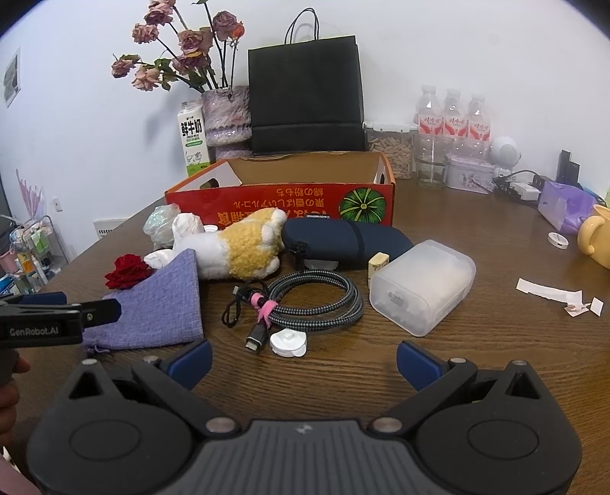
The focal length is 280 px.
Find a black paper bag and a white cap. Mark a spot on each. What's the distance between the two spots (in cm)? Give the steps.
Black paper bag: pixel (305, 88), depth ≈ 52.3 cm
White cap: pixel (289, 342), depth ≈ 21.3 cm
Gap in the image plane ≈ 46.0 cm
Depth gap = 52.3 - 21.3 = 31.0 cm
Distance = sqrt(gap in the image plane^2 + depth gap^2) = sqrt(46.0^2 + 31.0^2) = 55.5 cm
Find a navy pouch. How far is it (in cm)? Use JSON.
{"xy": [329, 239], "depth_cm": 27.5}
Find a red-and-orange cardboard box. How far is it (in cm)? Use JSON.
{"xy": [337, 184], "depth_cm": 33.4}
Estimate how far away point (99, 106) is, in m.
0.748
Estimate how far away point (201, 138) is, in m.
0.663
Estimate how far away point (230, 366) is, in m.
0.208
